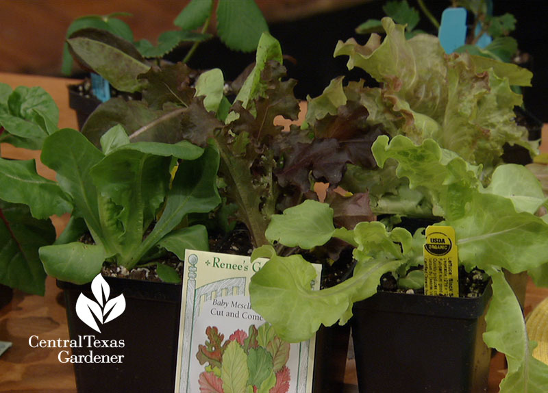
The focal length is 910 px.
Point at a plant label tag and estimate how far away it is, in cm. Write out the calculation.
Location: (440, 262)
Opposite edges: (440, 226), (442, 295)
Span in pixels = √((442 − 440)² + (295 − 226)²) = 69 px
True span ≈ 3.7 cm
Distance from the camera = focal length × true span / span in pixels = 910 × 3.7 / 69 = 48.8 cm
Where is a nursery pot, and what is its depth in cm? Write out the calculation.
Location: (81, 104)
Opposite edges: (75, 85), (87, 119)
Span in pixels = √((87 − 75)² + (119 − 85)²) = 36 px
True span ≈ 3.2 cm
Distance from the camera = focal length × true span / span in pixels = 910 × 3.2 / 36 = 80.9 cm
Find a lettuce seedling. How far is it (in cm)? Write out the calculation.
Location: (232, 132)
Opposite edges: (111, 99), (357, 202)
Span in pixels = √((357 − 111)² + (202 − 99)²) = 267 px
True span ≈ 15.8 cm
Distance from the camera = focal length × true span / span in pixels = 910 × 15.8 / 267 = 53.9 cm
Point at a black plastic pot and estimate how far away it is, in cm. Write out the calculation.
Location: (532, 135)
Opposite edges: (514, 163), (531, 113)
Span in pixels = √((531 − 514)² + (163 − 113)²) = 53 px
True span ≈ 4.2 cm
Distance from the camera = focal length × true span / span in pixels = 910 × 4.2 / 53 = 72.1 cm
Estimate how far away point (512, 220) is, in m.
0.472
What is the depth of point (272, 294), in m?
0.470
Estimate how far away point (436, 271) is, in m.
0.490
